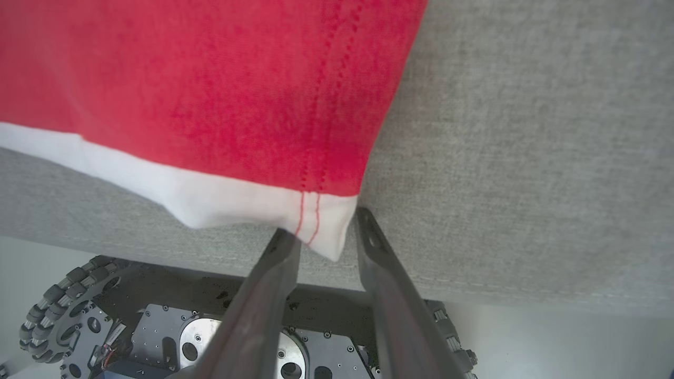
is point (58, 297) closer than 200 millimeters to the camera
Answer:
no
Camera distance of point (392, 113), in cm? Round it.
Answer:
7 centimeters
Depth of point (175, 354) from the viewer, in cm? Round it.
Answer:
34 centimeters
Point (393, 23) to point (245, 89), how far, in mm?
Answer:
42 millimeters
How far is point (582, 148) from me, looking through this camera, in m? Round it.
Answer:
0.07 meters
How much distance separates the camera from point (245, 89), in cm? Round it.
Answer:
7 centimeters
